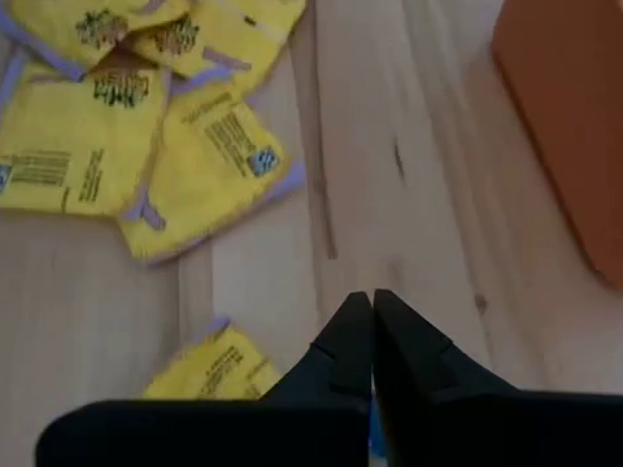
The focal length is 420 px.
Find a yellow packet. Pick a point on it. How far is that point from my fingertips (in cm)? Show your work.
Where the fingertips would meet: pixel (360, 307), depth: about 10.9 cm
Yellow packet: pixel (221, 164), depth: about 18.4 cm
Forward = object depth - fingertip depth = 18.4 - 10.9 = 7.5 cm
Right of the fingertips: about -5.3 cm
Down from the fingertips: about -5.0 cm
Total distance = sqrt(forward^2 + right^2 + down^2) = sqrt(7.5^2 + (-5.3)^2 + (-5.0)^2) = 10.5 cm
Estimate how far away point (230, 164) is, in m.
0.184
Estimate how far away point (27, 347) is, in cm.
15.7
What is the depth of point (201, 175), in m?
0.182
